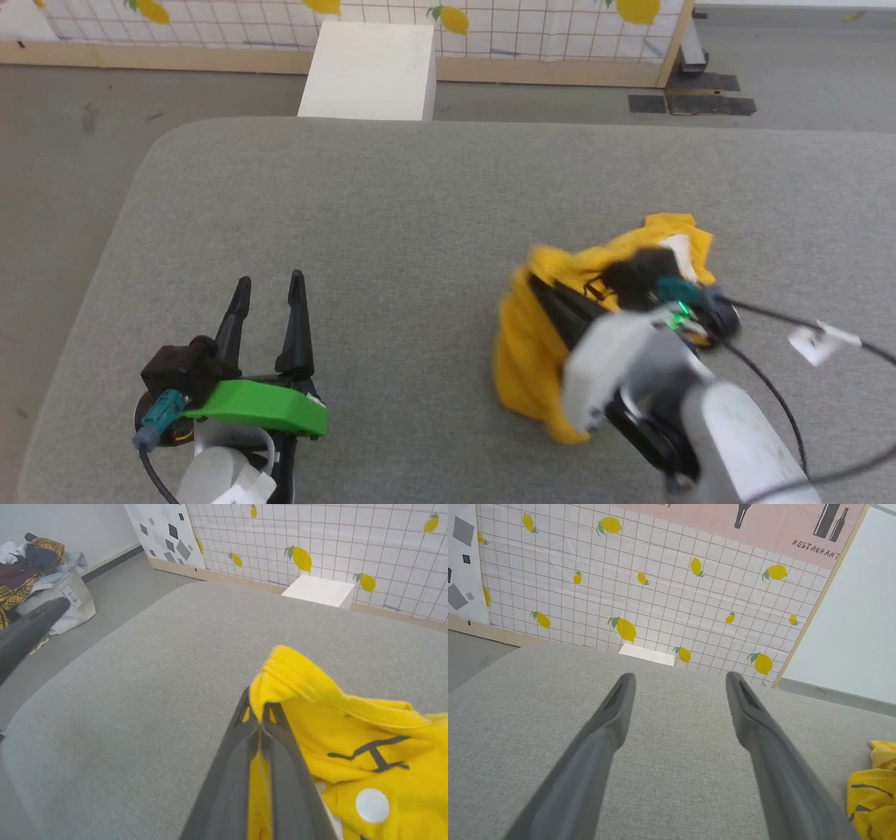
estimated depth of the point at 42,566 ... 114 centimeters
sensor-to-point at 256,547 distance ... 97 centimeters
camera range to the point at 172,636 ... 43 centimeters
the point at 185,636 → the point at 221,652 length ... 9 centimeters
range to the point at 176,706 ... 31 centimeters
